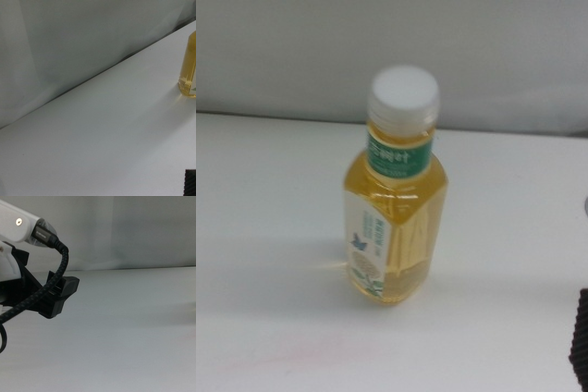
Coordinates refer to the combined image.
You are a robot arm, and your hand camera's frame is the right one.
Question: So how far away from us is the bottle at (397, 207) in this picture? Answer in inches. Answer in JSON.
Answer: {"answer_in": 12.1}

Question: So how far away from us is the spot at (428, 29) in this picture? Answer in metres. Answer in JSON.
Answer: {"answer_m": 0.471}

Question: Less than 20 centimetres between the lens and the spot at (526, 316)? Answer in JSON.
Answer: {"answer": false}

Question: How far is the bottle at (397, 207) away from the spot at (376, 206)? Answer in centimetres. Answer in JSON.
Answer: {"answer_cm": 1.3}

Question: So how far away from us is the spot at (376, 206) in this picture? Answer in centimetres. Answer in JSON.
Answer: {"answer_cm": 30.7}

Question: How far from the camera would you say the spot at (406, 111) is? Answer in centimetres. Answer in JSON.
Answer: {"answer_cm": 26.1}

